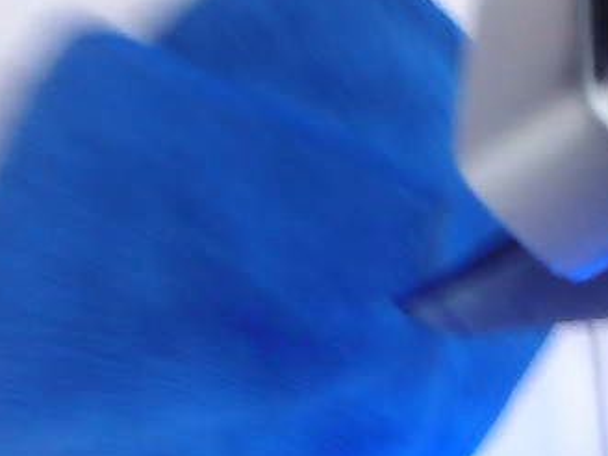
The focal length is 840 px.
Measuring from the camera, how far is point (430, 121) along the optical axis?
0.899 ft

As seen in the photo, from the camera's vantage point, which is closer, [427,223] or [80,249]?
[80,249]

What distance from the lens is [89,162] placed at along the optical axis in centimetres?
21.9

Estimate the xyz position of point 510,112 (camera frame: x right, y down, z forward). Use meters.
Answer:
(0.026, -0.015, 0.106)

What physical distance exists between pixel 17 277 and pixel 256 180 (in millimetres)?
67

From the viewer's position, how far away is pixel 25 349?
0.208 metres

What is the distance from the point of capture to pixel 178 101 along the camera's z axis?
0.756 ft

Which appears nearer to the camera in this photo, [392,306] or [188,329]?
[188,329]

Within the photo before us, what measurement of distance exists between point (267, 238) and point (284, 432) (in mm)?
55

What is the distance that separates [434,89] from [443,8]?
2.8cm

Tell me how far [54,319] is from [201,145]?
59mm

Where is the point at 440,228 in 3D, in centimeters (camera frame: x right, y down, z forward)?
(4.4, 0.0, 26.6)

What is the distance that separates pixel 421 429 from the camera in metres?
0.262

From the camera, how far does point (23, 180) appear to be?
215 millimetres

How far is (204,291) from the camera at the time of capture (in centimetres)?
22.7

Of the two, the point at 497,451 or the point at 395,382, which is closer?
the point at 395,382

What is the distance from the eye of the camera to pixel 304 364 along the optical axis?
238 millimetres
